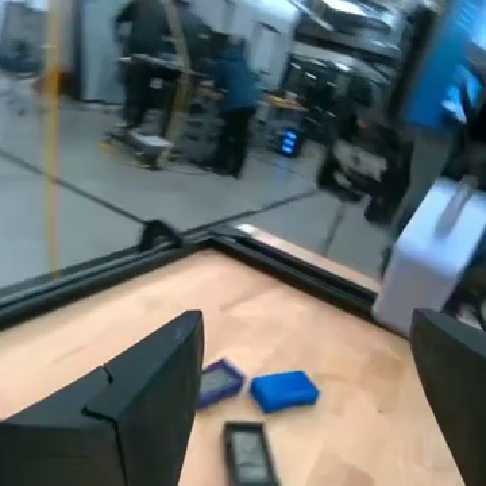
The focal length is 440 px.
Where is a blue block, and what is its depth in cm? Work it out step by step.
Pixel: (281, 390)
Edges: (281, 373), (287, 406)
Apparent size = √((287 − 281)² + (406 − 373)²) = 34 px
Physical size ≈ 3.3 cm
Distance = focal length × physical size / apparent size = 440 × 3.3 / 34 = 42.7 cm
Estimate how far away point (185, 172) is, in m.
4.561
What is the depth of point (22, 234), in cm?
237.2
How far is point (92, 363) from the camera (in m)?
0.399
